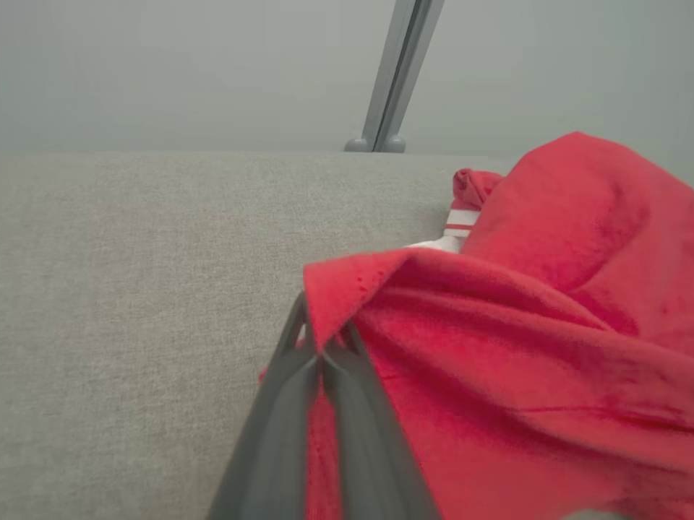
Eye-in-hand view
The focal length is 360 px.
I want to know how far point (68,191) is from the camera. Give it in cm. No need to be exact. Around 21 cm.
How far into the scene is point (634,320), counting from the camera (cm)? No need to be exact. Looks like 13 cm.
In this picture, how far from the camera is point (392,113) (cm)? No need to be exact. 59 cm or so.
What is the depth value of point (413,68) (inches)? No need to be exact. Depth: 21 in.
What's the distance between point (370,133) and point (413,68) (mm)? About 117 mm.
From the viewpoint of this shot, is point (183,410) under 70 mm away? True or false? False.
